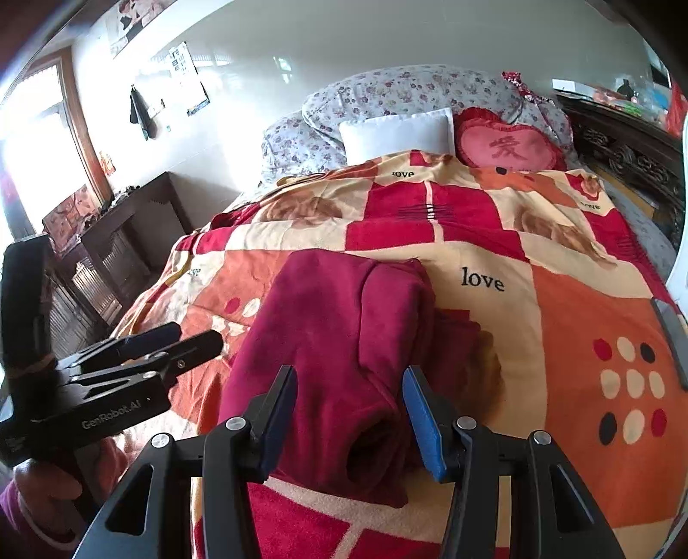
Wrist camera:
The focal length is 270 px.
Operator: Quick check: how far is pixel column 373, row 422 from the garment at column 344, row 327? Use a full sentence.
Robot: Going straight from pixel column 373, row 422 to the garment at column 344, row 327 covers 10.8 cm.
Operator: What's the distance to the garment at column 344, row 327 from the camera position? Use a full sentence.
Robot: The distance from the camera to the garment at column 344, row 327 is 25.2 cm.
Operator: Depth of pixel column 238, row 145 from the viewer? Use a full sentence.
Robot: Relative to the camera, pixel column 238, row 145 sits at a depth of 126.0 cm.
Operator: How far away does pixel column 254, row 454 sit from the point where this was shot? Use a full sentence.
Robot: The picture puts pixel column 254, row 454 at a depth of 6.5 cm.
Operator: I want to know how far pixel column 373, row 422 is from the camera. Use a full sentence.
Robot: In camera coordinates, pixel column 373, row 422 has a depth of 16.1 cm.
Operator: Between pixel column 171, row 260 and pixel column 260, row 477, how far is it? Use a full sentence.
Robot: The real-world distance between pixel column 260, row 477 and pixel column 171, row 260 is approximately 67.8 cm.
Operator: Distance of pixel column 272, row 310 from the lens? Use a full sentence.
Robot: Pixel column 272, row 310 lies at roughly 28.1 cm from the camera.
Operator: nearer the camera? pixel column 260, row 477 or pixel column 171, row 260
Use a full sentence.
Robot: Of pixel column 171, row 260 and pixel column 260, row 477, the one nearer the lens is pixel column 260, row 477.
